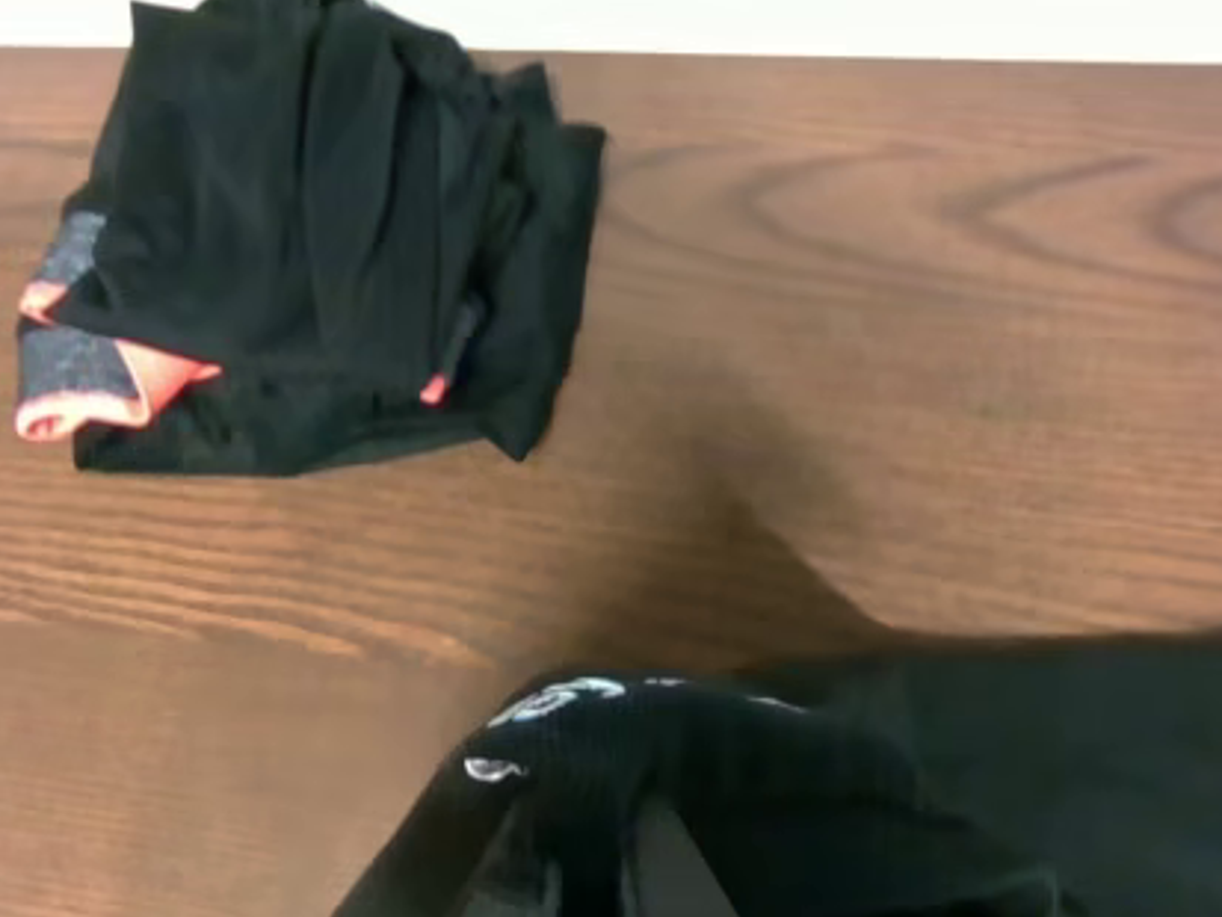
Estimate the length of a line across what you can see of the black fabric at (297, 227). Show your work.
Physical span ≈ 22.7 cm
Edges: (73, 197), (583, 266)
Span in the image = sqrt((583 - 73)^2 + (266 - 197)^2) = 515 px
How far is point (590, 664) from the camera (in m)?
0.415
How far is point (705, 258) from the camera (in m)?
0.485
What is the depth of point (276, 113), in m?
0.398
